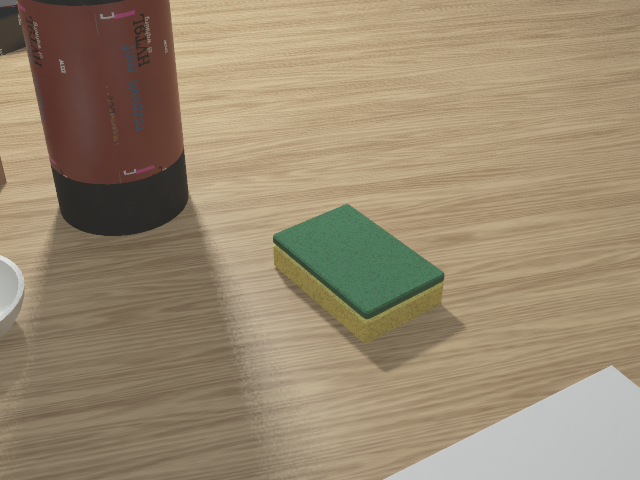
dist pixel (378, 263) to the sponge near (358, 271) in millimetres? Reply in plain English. The estimated distance from the sponge near (358, 271) to pixel (378, 263) is 14 millimetres.
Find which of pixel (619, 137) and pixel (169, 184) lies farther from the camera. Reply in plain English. Of pixel (619, 137) and pixel (169, 184), the more distant from the viewpoint is pixel (619, 137).
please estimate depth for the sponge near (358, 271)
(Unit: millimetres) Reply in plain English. The camera's distance to the sponge near (358, 271) comes out to 491 millimetres.
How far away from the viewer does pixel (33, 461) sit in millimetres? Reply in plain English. The camera sees pixel (33, 461) at a depth of 410 millimetres.
